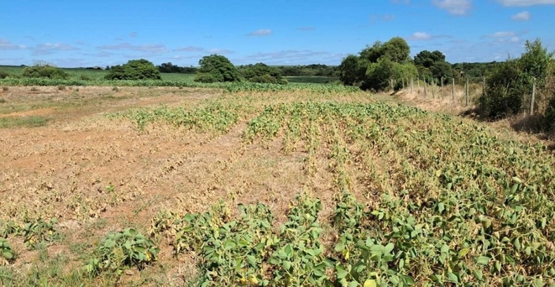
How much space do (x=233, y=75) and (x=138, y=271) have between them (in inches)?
2429

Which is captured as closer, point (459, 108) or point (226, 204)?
point (226, 204)

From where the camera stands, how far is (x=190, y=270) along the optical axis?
3895 millimetres

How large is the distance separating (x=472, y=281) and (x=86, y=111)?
1956 cm

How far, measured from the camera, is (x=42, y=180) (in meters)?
7.12

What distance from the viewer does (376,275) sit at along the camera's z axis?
2.81 meters

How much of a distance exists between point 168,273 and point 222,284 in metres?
0.89

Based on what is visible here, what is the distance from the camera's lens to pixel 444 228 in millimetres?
3775

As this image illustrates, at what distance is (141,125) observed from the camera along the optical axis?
41.1 feet

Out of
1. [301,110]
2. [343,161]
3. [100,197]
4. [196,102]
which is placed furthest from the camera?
[196,102]

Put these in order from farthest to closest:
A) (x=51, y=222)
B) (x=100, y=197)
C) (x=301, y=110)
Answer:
(x=301, y=110) → (x=100, y=197) → (x=51, y=222)

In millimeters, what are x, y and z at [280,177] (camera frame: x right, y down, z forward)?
(52, 649, 6910)

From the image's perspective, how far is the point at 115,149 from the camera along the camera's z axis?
9500mm

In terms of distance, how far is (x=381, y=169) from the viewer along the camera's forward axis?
7.00 metres

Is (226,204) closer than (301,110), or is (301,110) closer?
(226,204)

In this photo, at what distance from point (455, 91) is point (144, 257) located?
19235 mm

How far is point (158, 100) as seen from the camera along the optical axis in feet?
81.7

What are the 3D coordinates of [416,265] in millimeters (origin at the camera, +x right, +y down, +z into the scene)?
(1316, 1151, 3436)

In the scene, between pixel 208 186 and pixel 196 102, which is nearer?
pixel 208 186

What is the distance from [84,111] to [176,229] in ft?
55.8

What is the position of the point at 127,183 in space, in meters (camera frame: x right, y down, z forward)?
(-2.83, 0.75, 6.89)

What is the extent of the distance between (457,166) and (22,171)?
8790 millimetres

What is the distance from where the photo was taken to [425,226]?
3748mm
